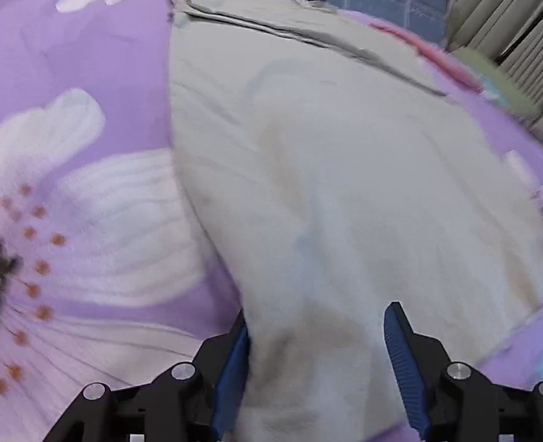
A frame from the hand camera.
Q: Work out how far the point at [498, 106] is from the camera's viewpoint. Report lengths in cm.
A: 70
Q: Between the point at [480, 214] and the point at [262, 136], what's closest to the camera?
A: point at [262, 136]
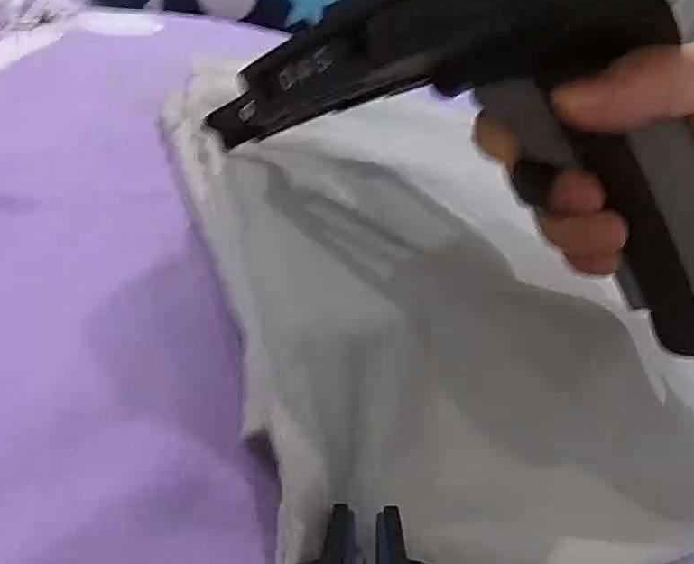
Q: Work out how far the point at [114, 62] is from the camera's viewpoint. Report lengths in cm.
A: 28
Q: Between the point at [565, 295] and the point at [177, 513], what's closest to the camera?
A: point at [177, 513]
